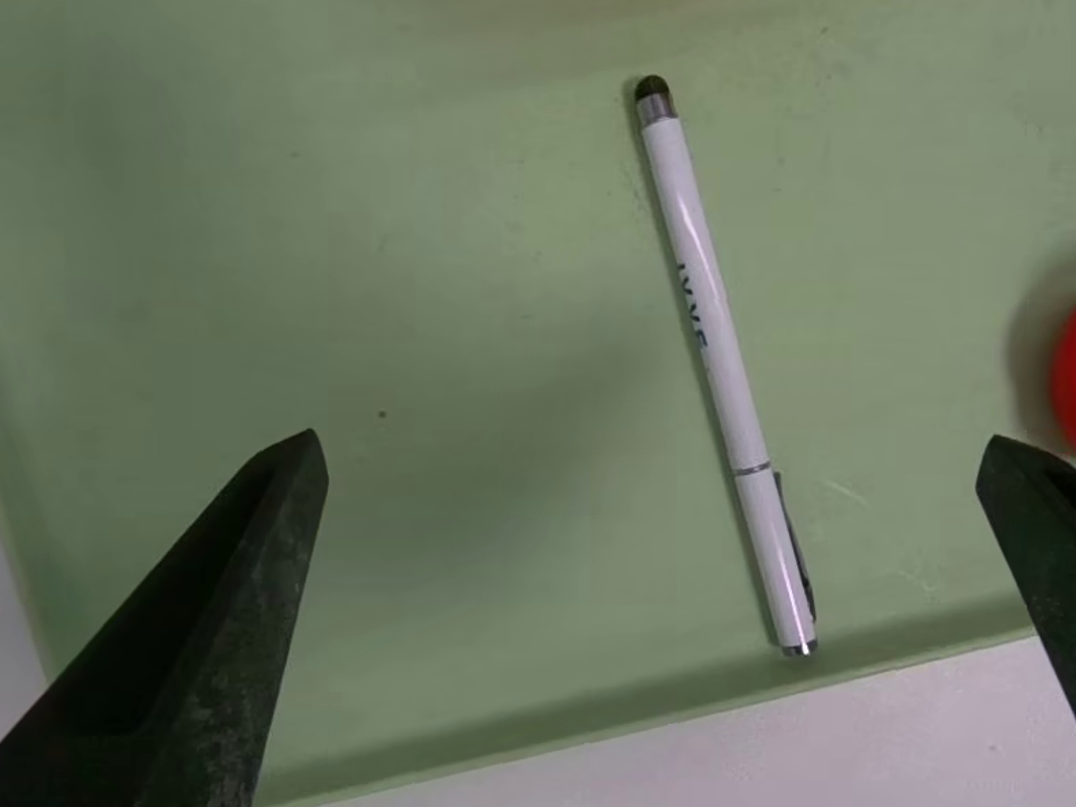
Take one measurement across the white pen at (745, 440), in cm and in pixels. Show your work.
Physical span ≈ 13.9 cm
Edges: (646, 76), (804, 655)
Apparent span = √((804 − 646)² + (655 − 76)²) = 600 px
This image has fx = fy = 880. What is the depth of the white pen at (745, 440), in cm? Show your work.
Distance from the camera = focal length × physical span / apparent span = 880 × 13.9 / 600 = 20.4 cm
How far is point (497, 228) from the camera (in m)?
0.206
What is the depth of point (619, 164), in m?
0.206
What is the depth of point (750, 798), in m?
0.225
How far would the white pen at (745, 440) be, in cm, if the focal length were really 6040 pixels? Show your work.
Distance from the camera = focal length × physical span / apparent span = 6040 × 13.9 / 600 = 139.9 cm
